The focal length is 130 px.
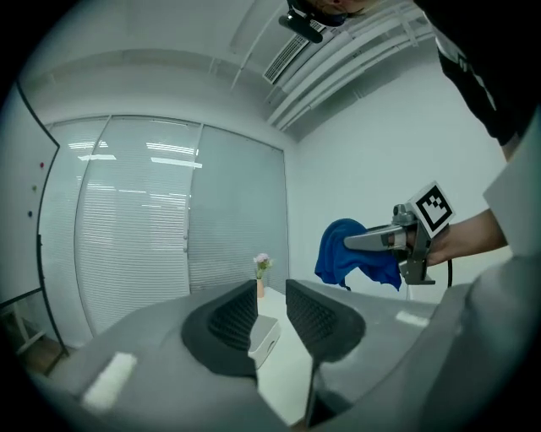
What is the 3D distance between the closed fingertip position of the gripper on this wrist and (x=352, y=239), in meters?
0.151

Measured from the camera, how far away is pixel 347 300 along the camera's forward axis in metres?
0.065

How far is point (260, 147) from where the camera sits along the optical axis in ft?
4.461

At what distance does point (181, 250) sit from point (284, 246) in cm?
101.8

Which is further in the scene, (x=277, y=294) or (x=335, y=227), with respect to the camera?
(x=277, y=294)

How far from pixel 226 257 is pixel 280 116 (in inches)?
70.22

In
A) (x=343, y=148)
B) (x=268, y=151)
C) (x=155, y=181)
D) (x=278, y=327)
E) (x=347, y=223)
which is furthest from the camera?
(x=268, y=151)

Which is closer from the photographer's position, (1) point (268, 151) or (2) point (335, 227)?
(2) point (335, 227)

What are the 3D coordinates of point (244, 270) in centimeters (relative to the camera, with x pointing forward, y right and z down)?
(114.0, -25.4, 52.4)

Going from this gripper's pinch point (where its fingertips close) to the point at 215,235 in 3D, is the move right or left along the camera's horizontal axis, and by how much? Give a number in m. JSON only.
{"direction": "left", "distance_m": 0.485}

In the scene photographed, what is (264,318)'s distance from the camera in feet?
1.404

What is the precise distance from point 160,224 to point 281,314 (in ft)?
3.482

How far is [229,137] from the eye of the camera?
1169 mm

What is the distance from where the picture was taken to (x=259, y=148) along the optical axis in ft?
4.421

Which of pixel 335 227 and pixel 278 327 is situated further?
pixel 278 327

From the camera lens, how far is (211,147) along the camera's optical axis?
3.504 ft

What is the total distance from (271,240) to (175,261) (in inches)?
35.87

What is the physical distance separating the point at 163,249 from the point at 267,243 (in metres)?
0.941

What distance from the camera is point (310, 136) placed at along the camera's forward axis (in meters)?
1.484

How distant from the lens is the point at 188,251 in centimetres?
90.6

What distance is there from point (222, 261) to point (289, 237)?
2.470 feet

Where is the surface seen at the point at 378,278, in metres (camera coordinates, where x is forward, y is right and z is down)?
(0.169, 0.185, 0.109)

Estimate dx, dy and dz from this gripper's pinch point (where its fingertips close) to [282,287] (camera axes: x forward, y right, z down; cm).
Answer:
(123.3, 12.0, 77.3)

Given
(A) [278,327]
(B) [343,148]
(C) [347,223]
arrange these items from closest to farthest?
1. (C) [347,223]
2. (A) [278,327]
3. (B) [343,148]

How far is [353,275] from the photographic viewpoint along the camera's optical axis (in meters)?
0.849

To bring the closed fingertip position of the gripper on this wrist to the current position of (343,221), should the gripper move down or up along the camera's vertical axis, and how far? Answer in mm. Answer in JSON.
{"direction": "up", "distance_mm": 42}

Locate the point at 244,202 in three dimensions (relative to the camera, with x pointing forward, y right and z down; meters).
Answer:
(1.205, -0.258, -0.128)
